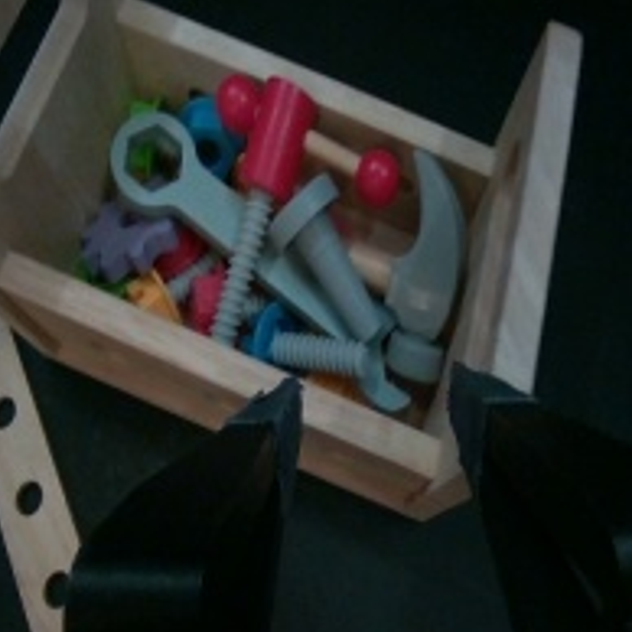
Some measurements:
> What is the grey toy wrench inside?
The wooden box
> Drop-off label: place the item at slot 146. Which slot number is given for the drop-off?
The item should go to slot 146.
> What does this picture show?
It shows a wooden box of colourful toy tools seen from just behind a dark gripper.
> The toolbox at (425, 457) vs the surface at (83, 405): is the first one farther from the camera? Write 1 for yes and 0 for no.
0
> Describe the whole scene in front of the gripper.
An open wooden box sits on a dark surface, filled with toy tools such as a grey wrench, a hammer and screws, along with colourful small parts. A wooden strip with round holes lies at the left, and two dark gripper fingers reach in from the bottom of the view.
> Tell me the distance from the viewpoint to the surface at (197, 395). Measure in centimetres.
23.2 centimeters
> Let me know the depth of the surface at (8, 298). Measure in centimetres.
20.8 centimeters
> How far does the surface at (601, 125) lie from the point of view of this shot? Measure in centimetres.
30.8 centimeters
